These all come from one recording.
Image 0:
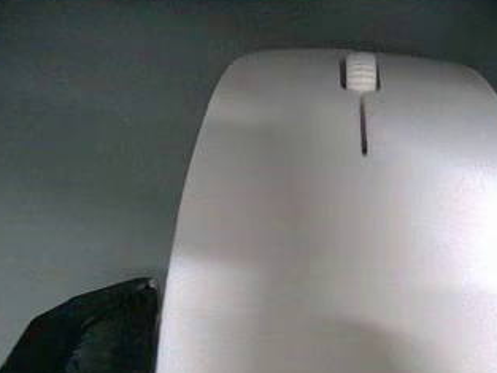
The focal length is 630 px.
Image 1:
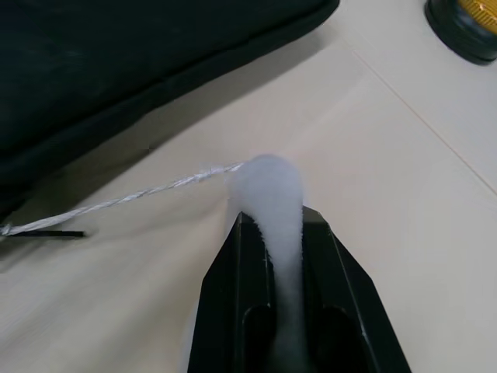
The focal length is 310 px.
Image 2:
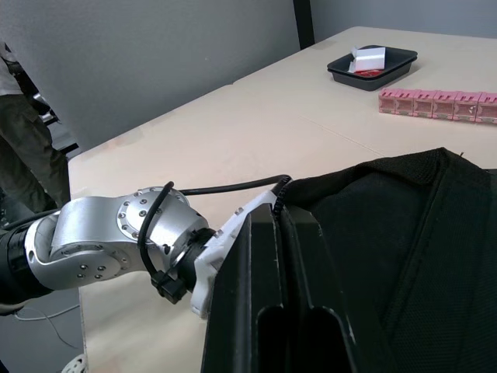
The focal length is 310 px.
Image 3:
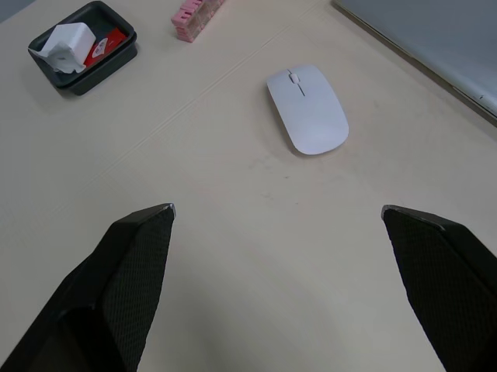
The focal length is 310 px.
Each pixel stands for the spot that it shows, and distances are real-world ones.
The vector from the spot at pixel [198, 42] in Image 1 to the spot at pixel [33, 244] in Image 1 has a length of 9.3 centimeters.
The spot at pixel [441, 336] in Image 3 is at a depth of 7.1 centimeters.
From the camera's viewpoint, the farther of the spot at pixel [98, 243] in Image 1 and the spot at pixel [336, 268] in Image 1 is the spot at pixel [98, 243] in Image 1.
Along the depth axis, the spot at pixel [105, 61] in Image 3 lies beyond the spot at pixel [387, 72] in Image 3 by 7.0 centimeters.
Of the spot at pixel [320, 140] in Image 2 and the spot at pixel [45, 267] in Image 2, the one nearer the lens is the spot at pixel [45, 267] in Image 2.
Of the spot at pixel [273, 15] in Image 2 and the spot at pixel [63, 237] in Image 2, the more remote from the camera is the spot at pixel [273, 15] in Image 2.
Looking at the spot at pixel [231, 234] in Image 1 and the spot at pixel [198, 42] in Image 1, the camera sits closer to the spot at pixel [231, 234] in Image 1.
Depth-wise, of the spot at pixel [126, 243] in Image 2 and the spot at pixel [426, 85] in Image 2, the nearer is the spot at pixel [126, 243] in Image 2.
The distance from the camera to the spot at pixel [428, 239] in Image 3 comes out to 7.7 centimeters.
